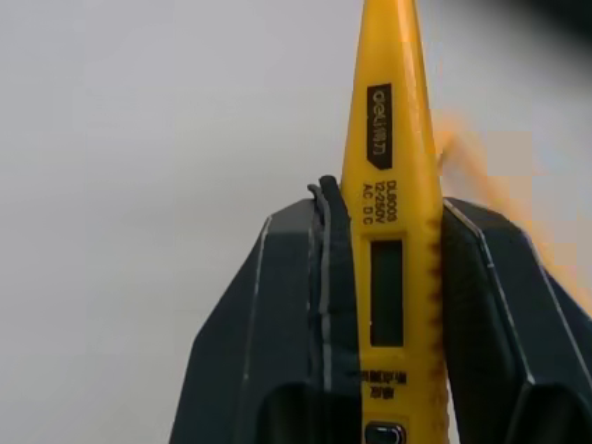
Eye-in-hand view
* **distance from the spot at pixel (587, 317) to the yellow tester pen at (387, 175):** 39 mm.
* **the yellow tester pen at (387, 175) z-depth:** 88 mm.
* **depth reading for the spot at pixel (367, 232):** 87 mm.
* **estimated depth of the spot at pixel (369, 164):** 90 mm.
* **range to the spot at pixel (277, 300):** 64 mm.
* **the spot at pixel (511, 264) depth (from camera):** 65 mm.
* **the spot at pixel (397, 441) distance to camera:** 81 mm.
